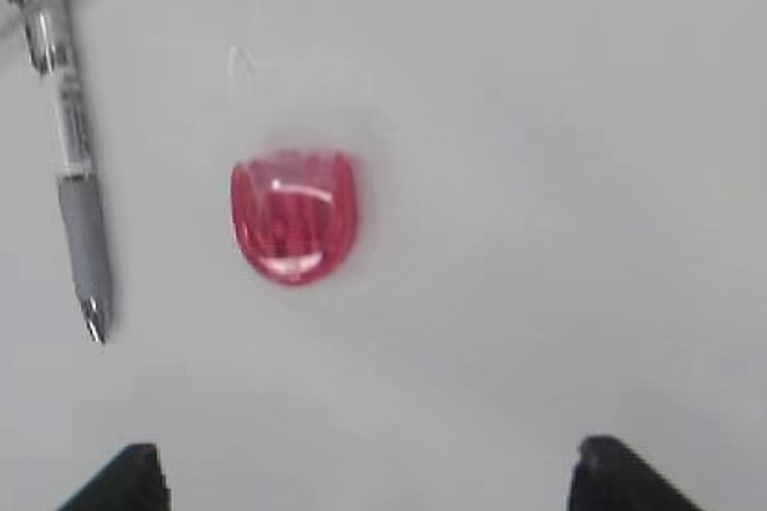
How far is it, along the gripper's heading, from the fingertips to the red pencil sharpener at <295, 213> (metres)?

0.158 metres along the approach axis.

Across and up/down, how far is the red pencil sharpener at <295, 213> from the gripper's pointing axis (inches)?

Move 0.7 inches to the left and 0.9 inches down.

